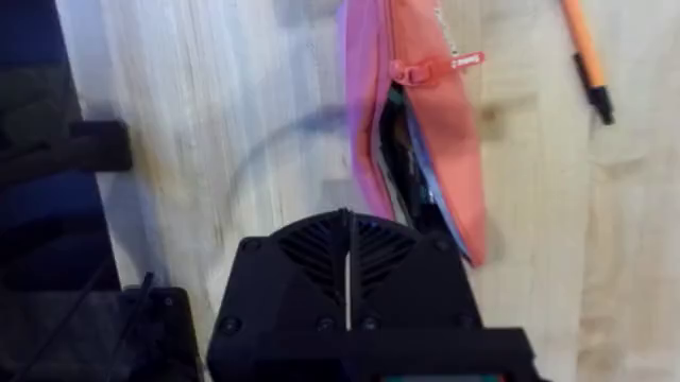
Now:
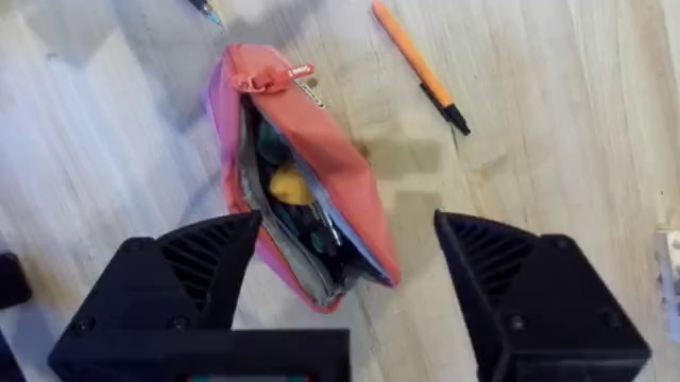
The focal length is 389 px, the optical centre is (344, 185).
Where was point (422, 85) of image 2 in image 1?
[575, 56]
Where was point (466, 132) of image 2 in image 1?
[609, 121]
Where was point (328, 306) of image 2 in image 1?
hidden
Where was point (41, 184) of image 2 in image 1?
[164, 62]
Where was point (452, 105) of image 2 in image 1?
[602, 87]
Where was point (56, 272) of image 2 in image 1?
[157, 151]
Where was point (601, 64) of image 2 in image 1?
out of view
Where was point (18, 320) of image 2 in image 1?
[113, 186]
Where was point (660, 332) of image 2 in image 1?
out of view
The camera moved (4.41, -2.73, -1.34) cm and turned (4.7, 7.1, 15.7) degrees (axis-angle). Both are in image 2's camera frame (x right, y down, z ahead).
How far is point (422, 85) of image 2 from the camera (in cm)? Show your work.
In image 1: (575, 56)
Lens distortion: small
Corrected for the turn = (575, 56) rotated by (-4.7, -7.1, -15.7) degrees = (474, 50)
Disparity in x = 474 - 422 = 52 px
Pixels from centre = 474 - 344 = 130 px
Depth = (focal length * move right - pixels from centre * move ahead) / disparity = (389 * 4.41 - 130 * (-1.34)) / 52 = (1715.49 - (-174.2)) / 52 = 1889.69 / 52 = 36.3 cm
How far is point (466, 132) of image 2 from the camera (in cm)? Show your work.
In image 1: (609, 121)
Lens distortion: small
Corrected for the turn = (609, 121) rotated by (-4.7, -7.1, -15.7) degrees = (521, 99)
Disparity in x = 521 - 466 = 55 px
Pixels from centre = 521 - 344 = 177 px
Depth = (focal length * move right - pixels from centre * move ahead) / disparity = (389 * 4.41 - 177 * (-1.34)) / 55 = (1715.49 - (-237.18)) / 55 = 1952.67 / 55 = 35.5 cm
